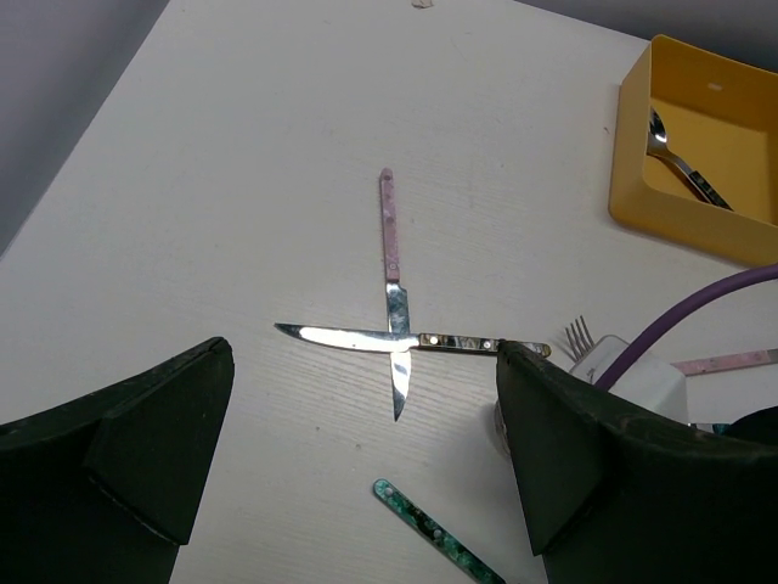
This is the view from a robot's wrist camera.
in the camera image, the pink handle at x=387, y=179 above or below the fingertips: Above.
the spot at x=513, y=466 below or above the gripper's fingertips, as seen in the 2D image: Below.
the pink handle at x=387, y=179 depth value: 45.9 centimetres.
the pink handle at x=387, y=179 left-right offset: Right: 1.0 centimetres.
